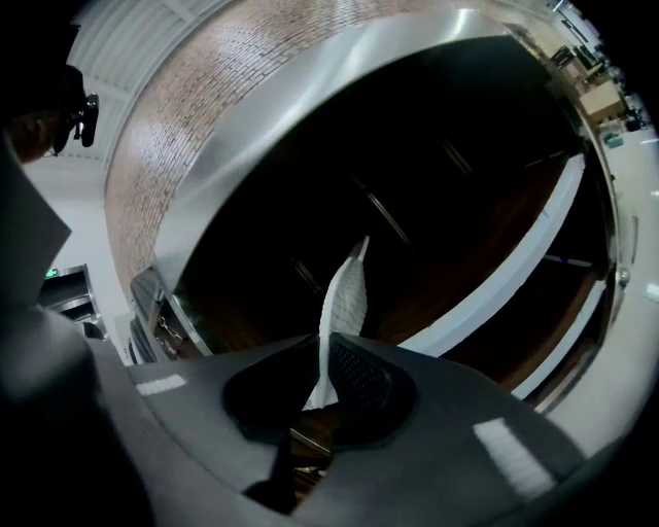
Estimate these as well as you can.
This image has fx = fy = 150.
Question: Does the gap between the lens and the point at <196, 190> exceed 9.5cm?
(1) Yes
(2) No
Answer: 1

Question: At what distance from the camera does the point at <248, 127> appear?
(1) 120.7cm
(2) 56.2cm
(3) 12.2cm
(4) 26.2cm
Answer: 3

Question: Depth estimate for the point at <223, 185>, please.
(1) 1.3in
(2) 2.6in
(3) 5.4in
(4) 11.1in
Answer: 3

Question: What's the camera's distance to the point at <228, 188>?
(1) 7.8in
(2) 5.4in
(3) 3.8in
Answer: 2

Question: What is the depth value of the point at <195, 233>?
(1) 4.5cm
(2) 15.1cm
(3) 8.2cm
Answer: 2

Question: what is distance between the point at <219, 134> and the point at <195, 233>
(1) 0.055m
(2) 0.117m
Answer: 2

